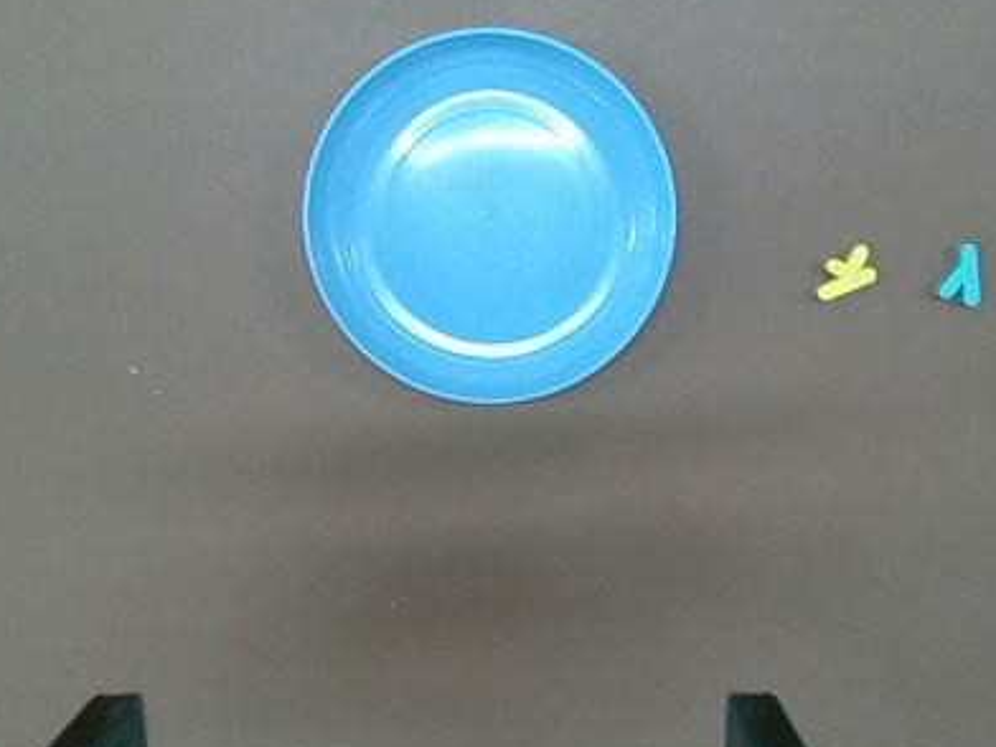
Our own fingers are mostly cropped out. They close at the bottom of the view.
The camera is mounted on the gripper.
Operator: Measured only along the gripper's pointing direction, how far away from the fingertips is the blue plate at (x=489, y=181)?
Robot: 38.4 centimeters.
